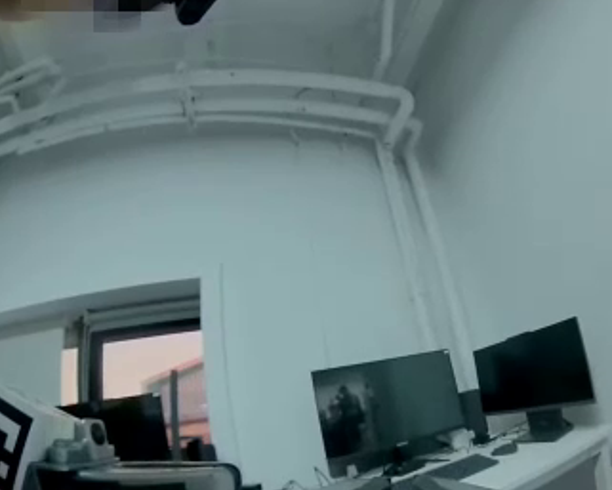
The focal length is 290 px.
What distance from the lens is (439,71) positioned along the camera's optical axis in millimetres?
2181

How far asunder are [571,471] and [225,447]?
1.399m

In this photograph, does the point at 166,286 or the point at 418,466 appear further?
the point at 166,286

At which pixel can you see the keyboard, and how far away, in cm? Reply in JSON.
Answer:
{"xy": [462, 466], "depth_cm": 65.5}

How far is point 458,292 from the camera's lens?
1.478m

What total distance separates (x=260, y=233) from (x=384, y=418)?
115.5cm

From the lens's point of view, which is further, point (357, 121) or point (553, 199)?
point (357, 121)

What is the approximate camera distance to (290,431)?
3.603 feet

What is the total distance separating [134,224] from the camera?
165.9cm

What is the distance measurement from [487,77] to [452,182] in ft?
2.410

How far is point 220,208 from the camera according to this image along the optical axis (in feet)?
5.730

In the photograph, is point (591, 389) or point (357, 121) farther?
point (357, 121)

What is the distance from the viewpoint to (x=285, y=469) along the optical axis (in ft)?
3.280

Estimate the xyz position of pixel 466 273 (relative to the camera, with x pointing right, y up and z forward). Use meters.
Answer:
(0.955, -0.133, 1.578)

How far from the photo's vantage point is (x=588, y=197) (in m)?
0.881

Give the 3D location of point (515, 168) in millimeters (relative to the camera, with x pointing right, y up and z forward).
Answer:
(1062, 482, 1322)

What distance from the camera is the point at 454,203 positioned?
1.850 metres

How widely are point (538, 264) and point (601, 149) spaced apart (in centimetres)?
59.9
